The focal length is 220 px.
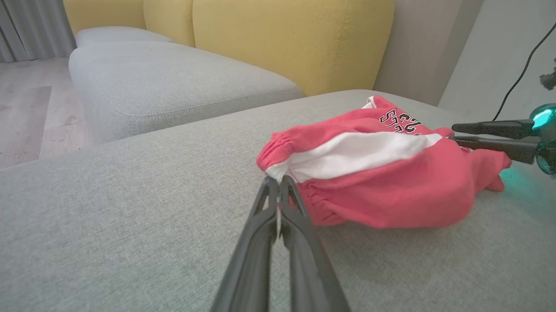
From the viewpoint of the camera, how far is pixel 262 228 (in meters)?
0.073

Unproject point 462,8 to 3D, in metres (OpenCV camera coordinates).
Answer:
(0.582, -0.468, 0.666)

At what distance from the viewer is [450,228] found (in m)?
0.176

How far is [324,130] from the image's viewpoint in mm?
119

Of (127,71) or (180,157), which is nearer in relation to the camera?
(180,157)

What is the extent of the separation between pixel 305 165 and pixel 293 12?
796 millimetres

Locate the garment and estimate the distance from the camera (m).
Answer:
(392, 191), 0.122 m

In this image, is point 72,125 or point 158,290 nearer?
point 158,290

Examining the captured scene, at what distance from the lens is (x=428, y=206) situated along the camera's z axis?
0.415ft

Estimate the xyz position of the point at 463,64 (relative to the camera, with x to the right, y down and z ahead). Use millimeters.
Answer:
(730, -363, 838)

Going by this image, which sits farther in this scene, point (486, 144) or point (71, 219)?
point (486, 144)

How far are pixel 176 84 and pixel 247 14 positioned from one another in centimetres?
59.0

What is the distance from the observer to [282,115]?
357mm

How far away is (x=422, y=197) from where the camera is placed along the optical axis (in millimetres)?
124

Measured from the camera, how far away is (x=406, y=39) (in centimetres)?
77.3

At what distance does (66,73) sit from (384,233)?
2.727 meters

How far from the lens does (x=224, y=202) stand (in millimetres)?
176

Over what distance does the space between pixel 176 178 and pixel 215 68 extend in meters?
0.561
